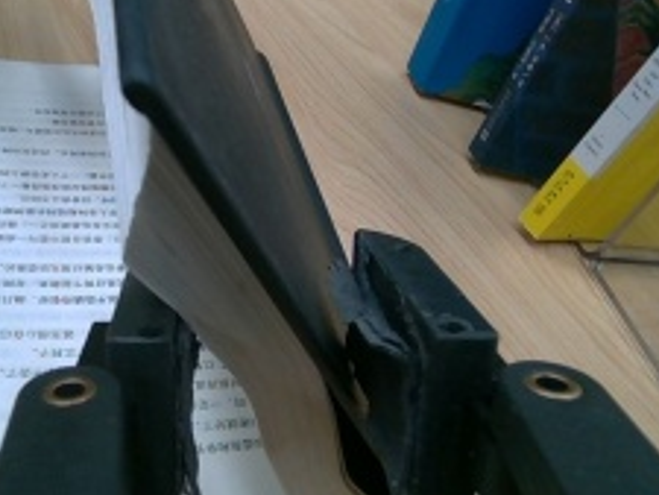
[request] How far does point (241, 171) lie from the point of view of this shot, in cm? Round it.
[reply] approx. 8 centimetres
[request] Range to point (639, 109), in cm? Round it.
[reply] approx. 25 centimetres
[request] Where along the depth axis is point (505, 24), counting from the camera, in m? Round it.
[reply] approx. 0.34 metres
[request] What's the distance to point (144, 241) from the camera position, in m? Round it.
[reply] approx. 0.07 metres
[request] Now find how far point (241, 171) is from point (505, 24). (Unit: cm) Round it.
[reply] approx. 30 centimetres
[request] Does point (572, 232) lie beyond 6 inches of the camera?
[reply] yep
